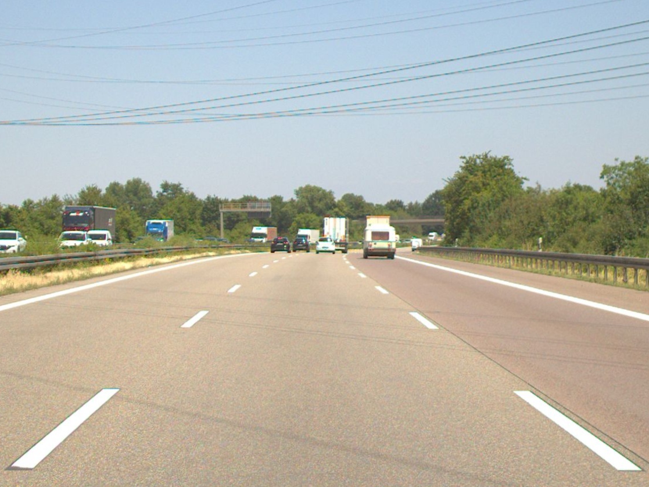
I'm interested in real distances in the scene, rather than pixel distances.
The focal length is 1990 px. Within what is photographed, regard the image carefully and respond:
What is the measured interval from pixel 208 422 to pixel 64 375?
15.9ft

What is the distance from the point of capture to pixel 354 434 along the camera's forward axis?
15.0 meters

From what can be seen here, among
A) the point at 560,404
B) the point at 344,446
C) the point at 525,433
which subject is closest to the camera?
the point at 344,446

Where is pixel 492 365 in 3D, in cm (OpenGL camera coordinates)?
(191, -138, -2255)

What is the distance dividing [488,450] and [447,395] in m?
4.46

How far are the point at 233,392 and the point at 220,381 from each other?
3.56 ft

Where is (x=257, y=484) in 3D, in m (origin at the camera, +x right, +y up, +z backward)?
(-0.40, -1.44, -11.97)

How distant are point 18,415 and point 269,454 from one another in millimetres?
3290

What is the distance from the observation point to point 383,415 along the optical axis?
1662 cm

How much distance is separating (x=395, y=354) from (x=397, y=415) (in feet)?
26.8

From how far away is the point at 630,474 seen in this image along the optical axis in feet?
41.3

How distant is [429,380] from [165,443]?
643cm

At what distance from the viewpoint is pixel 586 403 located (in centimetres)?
1763

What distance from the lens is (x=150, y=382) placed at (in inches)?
769

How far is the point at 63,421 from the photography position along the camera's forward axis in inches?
613

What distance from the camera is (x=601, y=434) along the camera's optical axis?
15.0 meters

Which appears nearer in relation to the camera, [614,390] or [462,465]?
[462,465]

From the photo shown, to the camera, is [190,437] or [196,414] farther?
[196,414]

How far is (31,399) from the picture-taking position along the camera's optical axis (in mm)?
17772

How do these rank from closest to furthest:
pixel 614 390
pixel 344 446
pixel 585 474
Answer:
pixel 585 474, pixel 344 446, pixel 614 390

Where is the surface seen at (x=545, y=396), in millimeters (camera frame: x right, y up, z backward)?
(2037, -1394, -18324)

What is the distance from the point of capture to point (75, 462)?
13.0m

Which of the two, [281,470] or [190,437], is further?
[190,437]
